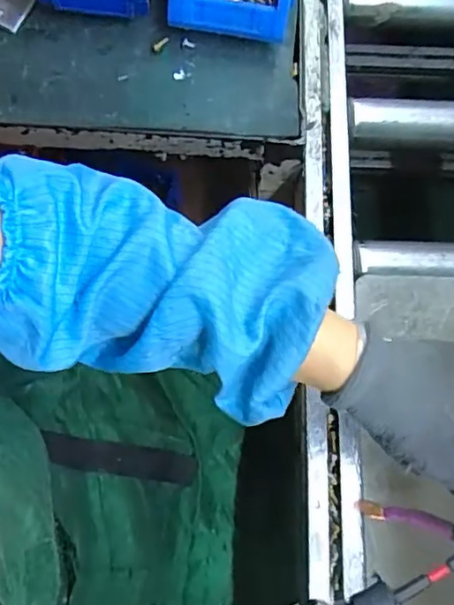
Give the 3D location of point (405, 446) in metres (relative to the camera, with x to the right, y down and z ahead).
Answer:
(0.098, 0.077, 0.316)

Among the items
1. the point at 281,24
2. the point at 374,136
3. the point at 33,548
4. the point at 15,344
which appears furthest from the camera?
the point at 374,136

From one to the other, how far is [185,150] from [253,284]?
0.723ft

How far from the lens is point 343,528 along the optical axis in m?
0.432

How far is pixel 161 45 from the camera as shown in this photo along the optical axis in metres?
0.491

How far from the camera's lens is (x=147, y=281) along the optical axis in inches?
12.52

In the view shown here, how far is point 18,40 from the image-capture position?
1.599 ft

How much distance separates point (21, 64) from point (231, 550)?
49.8 centimetres

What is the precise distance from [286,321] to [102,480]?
25.7cm

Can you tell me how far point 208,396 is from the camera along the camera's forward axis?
0.541 meters

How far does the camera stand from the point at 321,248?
33.1 cm

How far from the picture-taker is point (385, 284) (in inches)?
18.35

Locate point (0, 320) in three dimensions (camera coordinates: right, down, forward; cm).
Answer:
(-12.0, 0.8, 30.7)

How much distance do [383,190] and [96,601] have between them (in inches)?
40.99

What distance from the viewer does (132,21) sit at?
0.490 metres

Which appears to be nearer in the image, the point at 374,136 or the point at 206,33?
the point at 206,33

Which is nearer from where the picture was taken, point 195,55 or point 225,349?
point 225,349

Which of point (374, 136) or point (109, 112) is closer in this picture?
point (109, 112)

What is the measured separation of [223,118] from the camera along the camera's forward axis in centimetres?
47.4

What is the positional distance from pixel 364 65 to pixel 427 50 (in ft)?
0.330

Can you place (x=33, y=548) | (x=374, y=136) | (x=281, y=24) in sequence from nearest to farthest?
(x=33, y=548), (x=281, y=24), (x=374, y=136)

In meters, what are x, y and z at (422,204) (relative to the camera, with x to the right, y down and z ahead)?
(0.453, -0.230, 1.260)

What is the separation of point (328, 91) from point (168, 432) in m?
0.353
